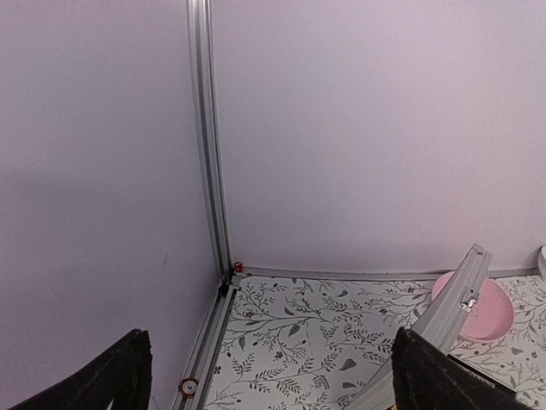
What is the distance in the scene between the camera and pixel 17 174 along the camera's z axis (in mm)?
154

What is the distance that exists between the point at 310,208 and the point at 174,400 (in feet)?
1.439

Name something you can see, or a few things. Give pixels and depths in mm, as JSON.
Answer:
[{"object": "single red-and-white chip", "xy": [189, 385], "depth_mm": 434}, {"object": "plate", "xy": [489, 307], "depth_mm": 483}]

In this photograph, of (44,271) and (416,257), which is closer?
(44,271)

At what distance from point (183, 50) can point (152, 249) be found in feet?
1.002

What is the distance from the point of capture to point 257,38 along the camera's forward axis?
1.418 ft

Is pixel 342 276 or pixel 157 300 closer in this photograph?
pixel 157 300

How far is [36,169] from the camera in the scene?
0.565 feet

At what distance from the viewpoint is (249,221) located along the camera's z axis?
607 mm

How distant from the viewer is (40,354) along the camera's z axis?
164 mm

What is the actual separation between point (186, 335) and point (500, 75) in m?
0.748

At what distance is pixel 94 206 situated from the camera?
248 millimetres

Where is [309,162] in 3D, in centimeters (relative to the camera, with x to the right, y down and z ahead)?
(6.7, -7.8, 52.9)

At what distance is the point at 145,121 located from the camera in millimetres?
331

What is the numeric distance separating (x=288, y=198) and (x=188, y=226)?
0.201 m

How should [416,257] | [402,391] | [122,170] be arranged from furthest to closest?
1. [416,257]
2. [122,170]
3. [402,391]

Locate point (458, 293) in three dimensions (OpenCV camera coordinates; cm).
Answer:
(18.8, 9.0, 24.9)

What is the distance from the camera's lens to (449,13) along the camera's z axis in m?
0.362
